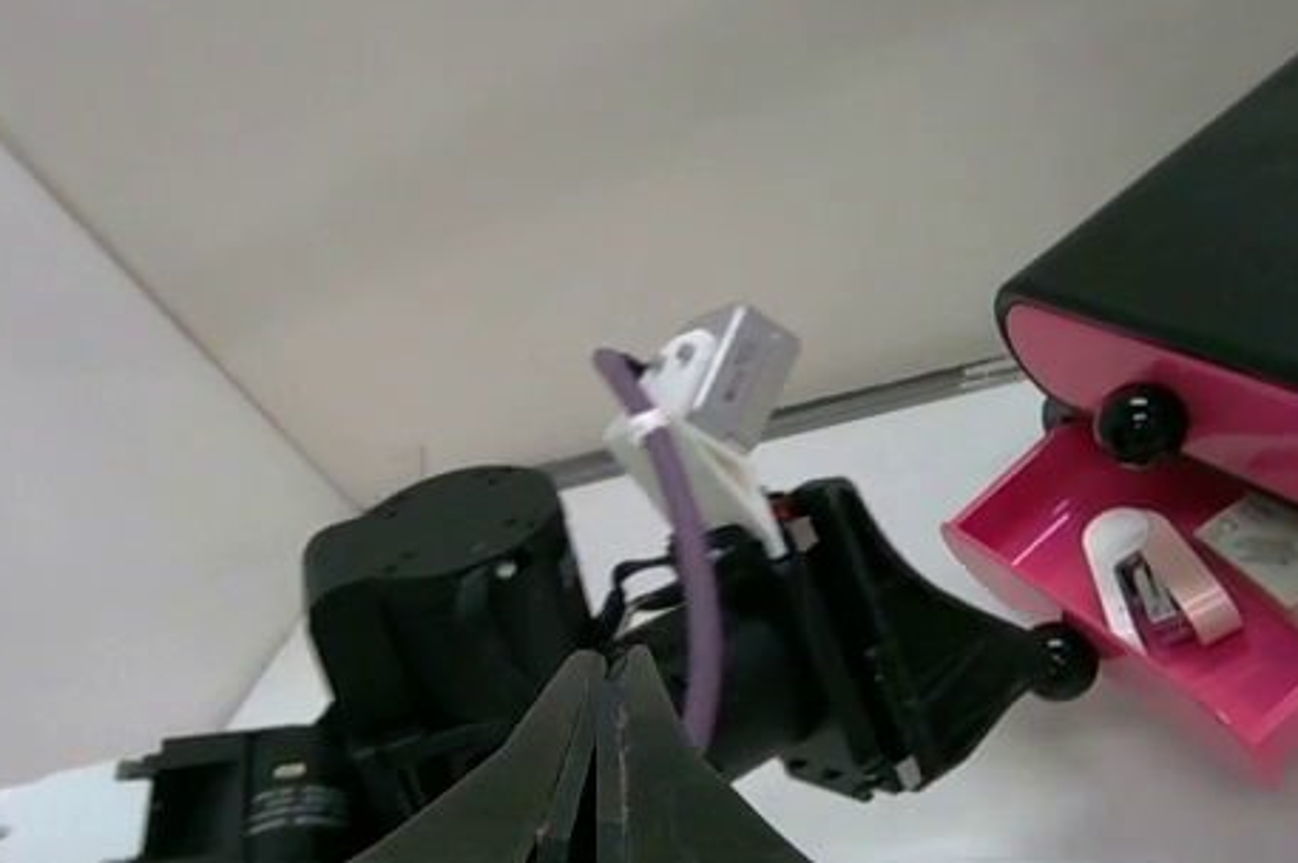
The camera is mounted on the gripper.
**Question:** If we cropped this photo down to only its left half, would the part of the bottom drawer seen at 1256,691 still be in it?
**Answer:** No

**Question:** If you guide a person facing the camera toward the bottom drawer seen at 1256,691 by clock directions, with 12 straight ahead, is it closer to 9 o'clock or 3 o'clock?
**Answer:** 9 o'clock

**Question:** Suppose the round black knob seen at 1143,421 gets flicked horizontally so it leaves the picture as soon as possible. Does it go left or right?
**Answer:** Right

